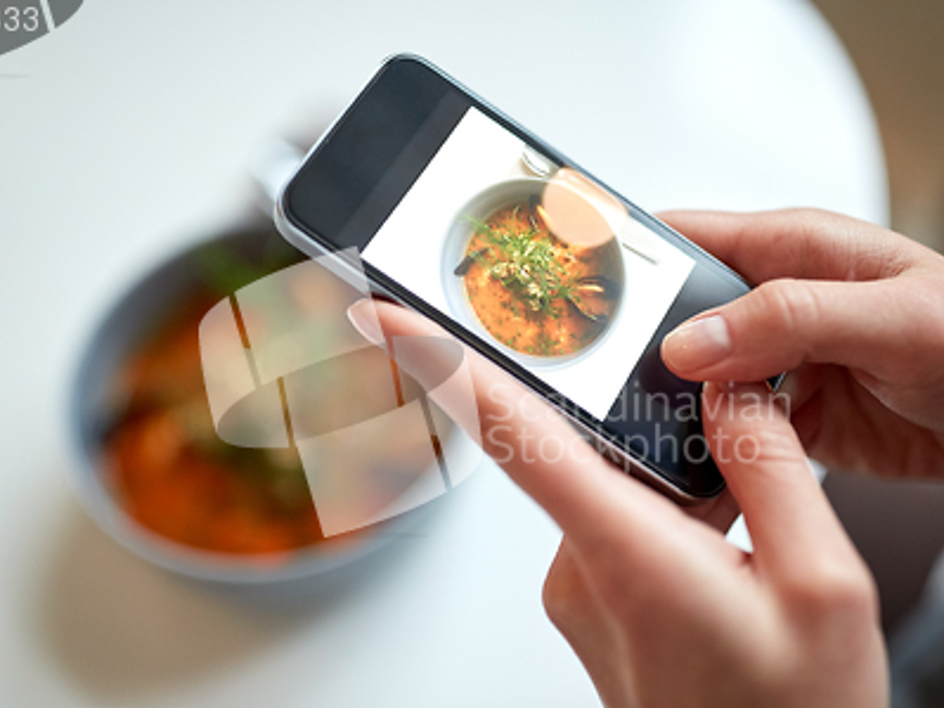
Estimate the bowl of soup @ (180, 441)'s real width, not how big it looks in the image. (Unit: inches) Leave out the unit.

5.5

